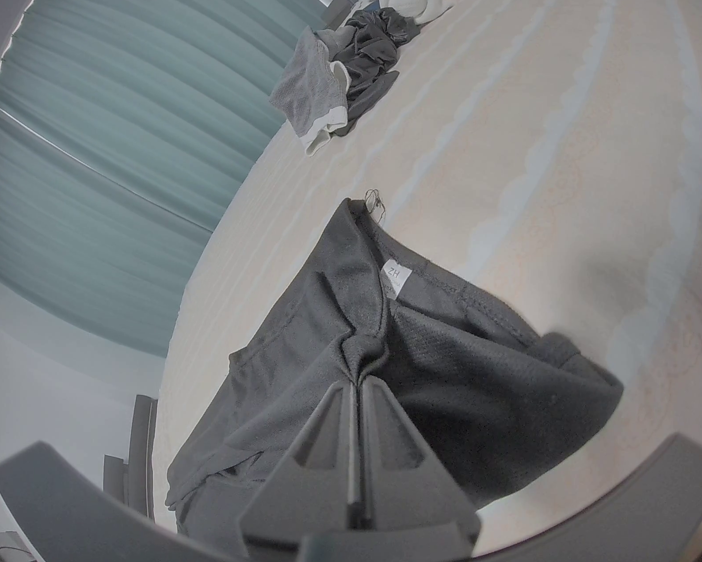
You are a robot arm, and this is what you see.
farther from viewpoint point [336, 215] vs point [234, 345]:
point [234, 345]
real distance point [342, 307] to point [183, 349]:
28.1 inches
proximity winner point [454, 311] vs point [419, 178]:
point [454, 311]
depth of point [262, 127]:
48.1 inches
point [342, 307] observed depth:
5.8 inches
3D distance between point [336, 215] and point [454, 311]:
4.3 inches
